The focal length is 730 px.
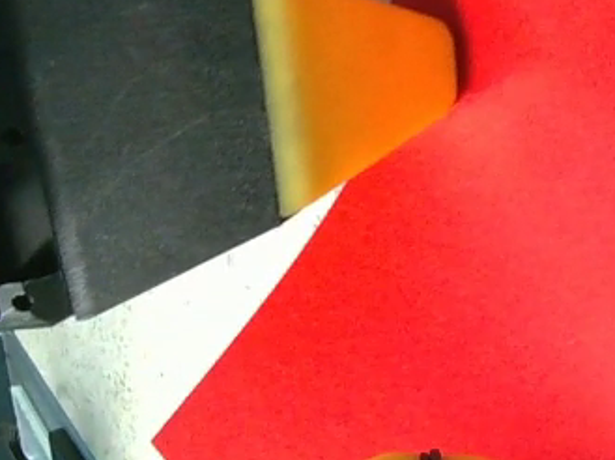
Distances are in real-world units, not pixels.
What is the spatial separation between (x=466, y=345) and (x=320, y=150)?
0.172 ft

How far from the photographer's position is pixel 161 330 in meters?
0.304

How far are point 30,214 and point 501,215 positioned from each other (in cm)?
7.5

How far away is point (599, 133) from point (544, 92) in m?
0.012

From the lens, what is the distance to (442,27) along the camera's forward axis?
0.118 m

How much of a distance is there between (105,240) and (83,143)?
14mm

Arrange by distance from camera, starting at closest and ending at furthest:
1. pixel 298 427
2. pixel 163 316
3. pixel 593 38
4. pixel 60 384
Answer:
pixel 593 38 < pixel 298 427 < pixel 163 316 < pixel 60 384

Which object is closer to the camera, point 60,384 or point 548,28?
point 548,28

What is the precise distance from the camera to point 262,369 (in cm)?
20.6

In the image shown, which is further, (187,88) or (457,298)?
(457,298)

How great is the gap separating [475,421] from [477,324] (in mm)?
20

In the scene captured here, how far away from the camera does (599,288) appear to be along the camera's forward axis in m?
0.107

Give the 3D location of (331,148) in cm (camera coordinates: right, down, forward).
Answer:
(0.4, -1.2, 10.7)

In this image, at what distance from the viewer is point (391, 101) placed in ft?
0.371

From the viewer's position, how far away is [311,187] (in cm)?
10.6

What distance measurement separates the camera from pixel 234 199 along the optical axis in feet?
0.348

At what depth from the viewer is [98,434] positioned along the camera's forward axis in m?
0.454

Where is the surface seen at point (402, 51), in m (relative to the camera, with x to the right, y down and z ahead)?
(0.015, -0.028, 0.113)

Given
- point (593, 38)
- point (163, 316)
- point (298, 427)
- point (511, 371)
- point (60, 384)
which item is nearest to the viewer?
point (593, 38)

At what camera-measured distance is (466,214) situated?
0.130 metres

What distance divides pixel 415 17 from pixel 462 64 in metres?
0.015

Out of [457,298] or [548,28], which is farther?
[457,298]

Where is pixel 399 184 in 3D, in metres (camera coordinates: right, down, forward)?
(0.018, -0.009, 0.145)
